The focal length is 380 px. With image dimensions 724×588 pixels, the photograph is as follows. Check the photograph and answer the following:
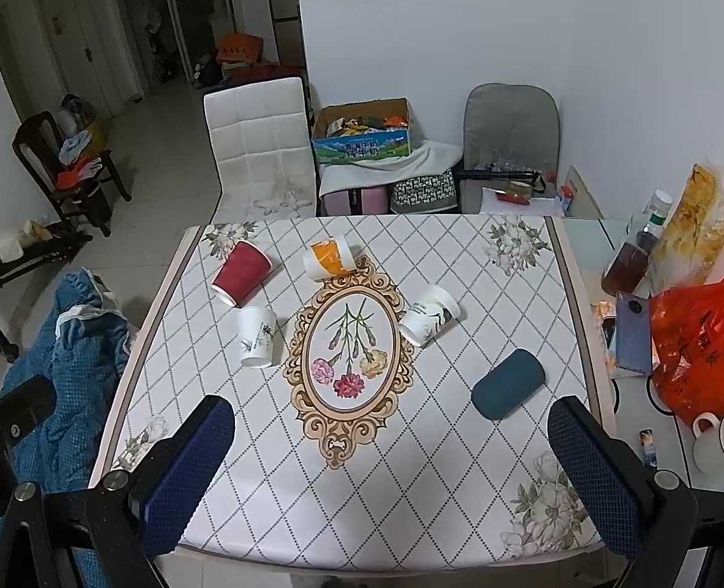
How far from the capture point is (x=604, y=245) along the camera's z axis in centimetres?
74.0

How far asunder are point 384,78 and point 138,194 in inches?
79.75

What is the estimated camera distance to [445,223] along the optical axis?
803mm

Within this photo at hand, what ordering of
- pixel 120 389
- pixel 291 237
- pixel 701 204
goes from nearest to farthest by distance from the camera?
pixel 701 204
pixel 120 389
pixel 291 237

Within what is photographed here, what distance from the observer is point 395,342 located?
635mm

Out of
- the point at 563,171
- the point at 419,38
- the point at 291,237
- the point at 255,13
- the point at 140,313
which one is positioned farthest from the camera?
the point at 255,13

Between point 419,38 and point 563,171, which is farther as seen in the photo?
point 563,171

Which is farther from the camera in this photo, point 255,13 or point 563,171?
point 255,13

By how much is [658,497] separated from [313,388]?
57.0 centimetres

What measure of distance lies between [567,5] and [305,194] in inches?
47.90

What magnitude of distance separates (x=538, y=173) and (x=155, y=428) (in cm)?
143.3

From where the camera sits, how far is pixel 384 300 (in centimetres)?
69.0

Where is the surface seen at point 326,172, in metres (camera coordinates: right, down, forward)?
(-0.136, -0.450, 1.348)

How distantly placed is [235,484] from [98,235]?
2.368 meters

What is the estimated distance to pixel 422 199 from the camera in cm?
130.9

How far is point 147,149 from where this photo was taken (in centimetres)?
278.0

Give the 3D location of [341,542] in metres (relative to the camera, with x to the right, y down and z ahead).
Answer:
(-0.034, 0.344, 0.441)

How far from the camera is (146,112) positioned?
11.228 feet

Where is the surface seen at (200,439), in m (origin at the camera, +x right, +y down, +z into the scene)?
(-0.044, 0.039, 0.089)

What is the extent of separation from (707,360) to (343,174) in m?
1.224

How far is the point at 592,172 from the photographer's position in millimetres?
1047

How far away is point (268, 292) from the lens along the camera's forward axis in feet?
2.376

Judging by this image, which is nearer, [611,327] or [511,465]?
[511,465]
